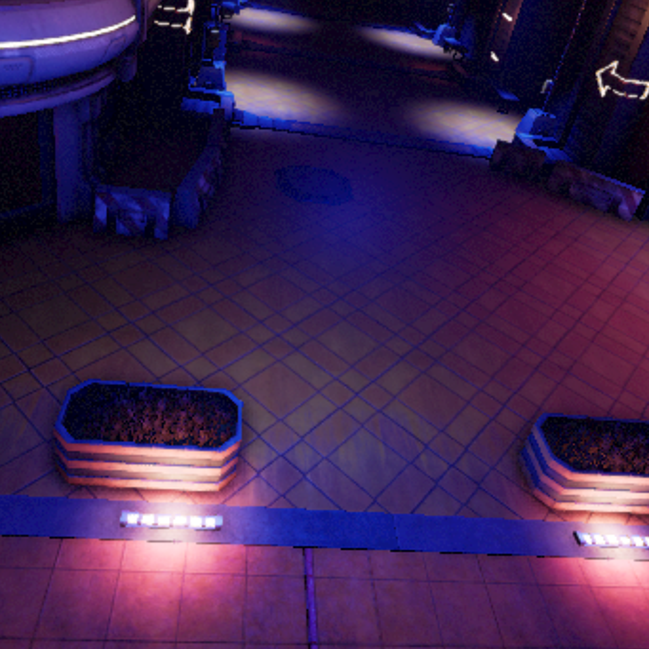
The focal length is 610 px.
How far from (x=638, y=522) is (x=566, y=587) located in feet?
5.81

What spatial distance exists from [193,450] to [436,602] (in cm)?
335

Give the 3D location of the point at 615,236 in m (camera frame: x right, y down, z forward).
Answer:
(7.78, -2.45, 16.31)

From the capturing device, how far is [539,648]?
7.64 meters

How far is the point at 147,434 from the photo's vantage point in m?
7.86

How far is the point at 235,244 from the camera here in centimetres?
1273

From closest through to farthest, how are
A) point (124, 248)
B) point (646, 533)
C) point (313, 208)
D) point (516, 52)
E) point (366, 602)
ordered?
point (366, 602)
point (646, 533)
point (124, 248)
point (313, 208)
point (516, 52)

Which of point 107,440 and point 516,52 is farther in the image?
point 516,52

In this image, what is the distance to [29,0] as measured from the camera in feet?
26.8

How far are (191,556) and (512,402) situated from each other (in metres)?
5.75

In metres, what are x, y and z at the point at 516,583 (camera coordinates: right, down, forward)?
(2.34, 3.06, 8.18)

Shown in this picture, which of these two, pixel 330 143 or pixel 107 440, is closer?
pixel 107 440

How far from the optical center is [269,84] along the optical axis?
2120cm

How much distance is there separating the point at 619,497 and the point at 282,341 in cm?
546

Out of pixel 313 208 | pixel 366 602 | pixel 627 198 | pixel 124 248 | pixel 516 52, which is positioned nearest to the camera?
pixel 366 602

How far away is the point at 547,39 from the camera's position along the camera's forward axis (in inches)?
897

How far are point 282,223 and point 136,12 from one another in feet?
17.9

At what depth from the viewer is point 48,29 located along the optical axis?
8.23 meters

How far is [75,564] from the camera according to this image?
729 centimetres

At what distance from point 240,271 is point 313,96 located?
38.1ft

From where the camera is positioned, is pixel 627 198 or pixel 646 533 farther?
pixel 627 198

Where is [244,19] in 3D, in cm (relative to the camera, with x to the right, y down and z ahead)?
(-403, -1534, 2836)

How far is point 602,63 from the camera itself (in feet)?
60.2
